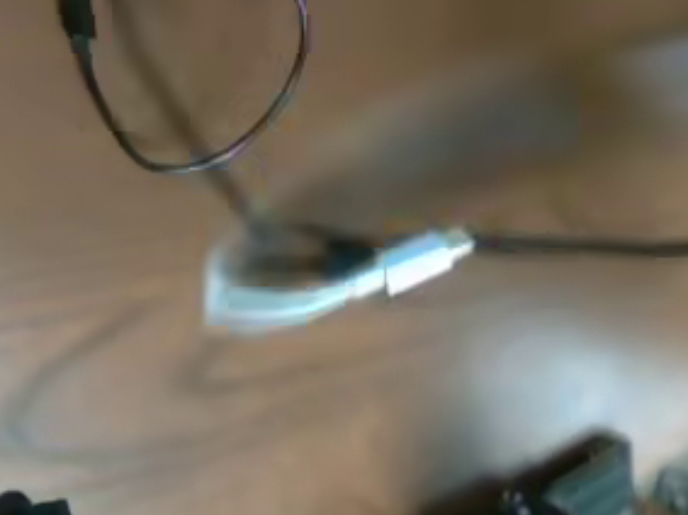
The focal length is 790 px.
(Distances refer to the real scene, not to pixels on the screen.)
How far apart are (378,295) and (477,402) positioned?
126mm

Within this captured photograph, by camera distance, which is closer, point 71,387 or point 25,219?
point 25,219

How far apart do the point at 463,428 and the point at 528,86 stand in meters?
0.237

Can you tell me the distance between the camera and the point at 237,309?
1.386 ft

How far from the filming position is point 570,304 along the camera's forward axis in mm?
607

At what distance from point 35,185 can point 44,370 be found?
86 mm

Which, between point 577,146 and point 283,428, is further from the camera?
point 577,146

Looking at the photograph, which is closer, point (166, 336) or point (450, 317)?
point (166, 336)

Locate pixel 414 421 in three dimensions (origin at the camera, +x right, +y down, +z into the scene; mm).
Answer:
(44, 106, 517)

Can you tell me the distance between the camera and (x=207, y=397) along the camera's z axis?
1.366 ft

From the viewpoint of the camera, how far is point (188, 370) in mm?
407

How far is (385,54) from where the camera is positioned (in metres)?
0.466

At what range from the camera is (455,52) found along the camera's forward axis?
50.2 centimetres

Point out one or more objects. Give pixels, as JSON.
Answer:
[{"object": "white plug", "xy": [414, 263]}]

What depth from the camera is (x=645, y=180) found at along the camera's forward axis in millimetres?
650

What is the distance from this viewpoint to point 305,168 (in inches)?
17.32

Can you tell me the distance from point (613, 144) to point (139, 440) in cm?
42.0

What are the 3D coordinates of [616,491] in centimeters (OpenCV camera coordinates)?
(20.9, 18.2, 63.1)
